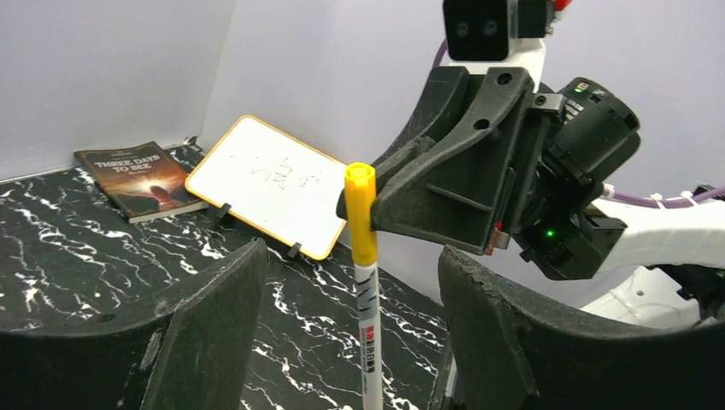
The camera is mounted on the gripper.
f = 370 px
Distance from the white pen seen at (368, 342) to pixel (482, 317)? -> About 87 millimeters
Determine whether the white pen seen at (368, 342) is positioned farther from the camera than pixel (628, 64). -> No
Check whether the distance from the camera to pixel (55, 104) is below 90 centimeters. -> Yes
